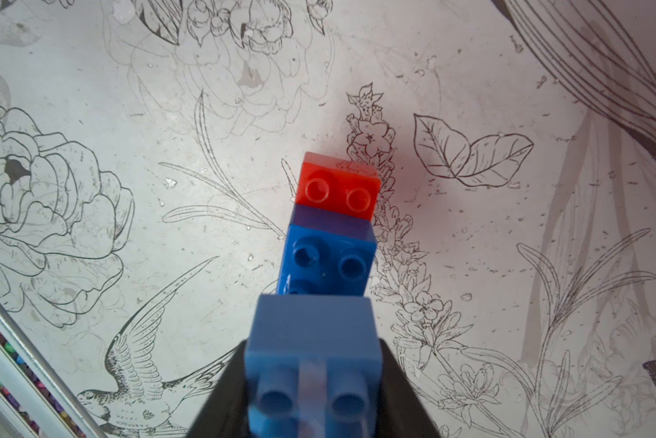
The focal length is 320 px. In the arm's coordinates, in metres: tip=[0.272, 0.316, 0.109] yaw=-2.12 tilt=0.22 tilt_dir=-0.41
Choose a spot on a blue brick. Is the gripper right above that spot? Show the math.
Blue brick: at (330, 246)
Spot straight below the gripper: (313, 360)
Offset right in the image ≈ 0.004 m
Offset up in the image ≈ 0.024 m
Image right, in the arm's axes = (cos(yaw), sin(yaw)) = (cos(-2.12), sin(-2.12)) = (-0.522, -0.853)
Image up, in the arm's axes = (-sin(yaw), cos(yaw)) = (0.853, -0.522)
Move = offset right × image right + offset up × image up = 0.004 × (-0.522, -0.853) + 0.024 × (0.853, -0.522) = (0.018, -0.016) m
Target = tip + move = (0.272, 0.316) + (0.018, -0.016) = (0.290, 0.300) m
Length of the move = √(0.018² + (-0.016)²) = 0.024 m
Lined up (within 0.02 m)? 0.024 ≥ 0.02, so no
